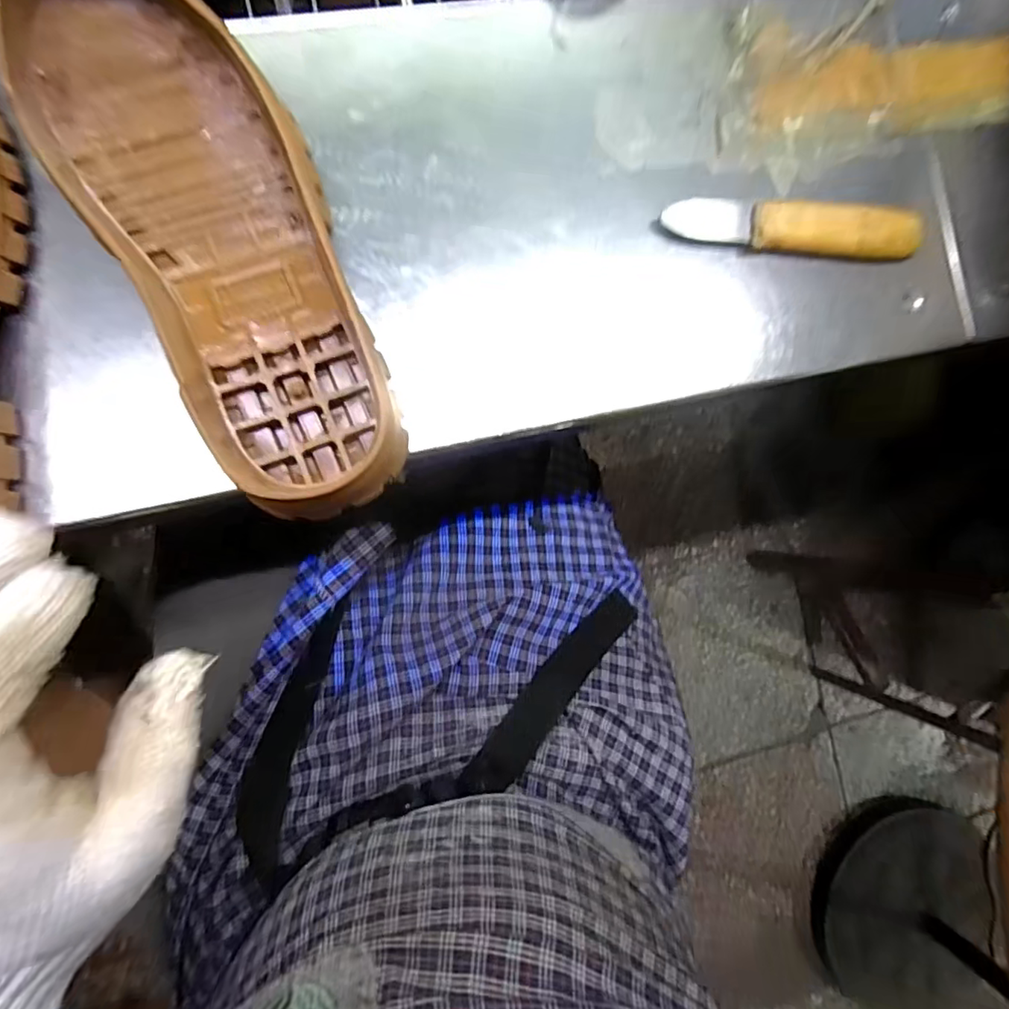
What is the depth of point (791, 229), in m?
0.324
